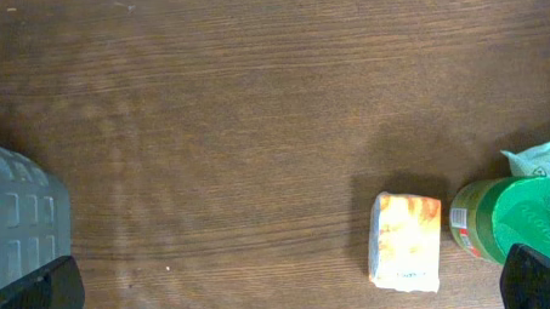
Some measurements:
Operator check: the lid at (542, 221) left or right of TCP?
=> right
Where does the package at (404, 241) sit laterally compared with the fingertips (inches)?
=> 3.9 right
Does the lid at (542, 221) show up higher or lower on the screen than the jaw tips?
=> higher
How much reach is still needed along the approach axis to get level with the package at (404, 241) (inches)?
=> 7.0
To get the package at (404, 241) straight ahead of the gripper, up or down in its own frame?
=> down
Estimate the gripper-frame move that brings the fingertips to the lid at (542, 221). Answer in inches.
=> 6.8 right, 3.7 down and 5.5 forward
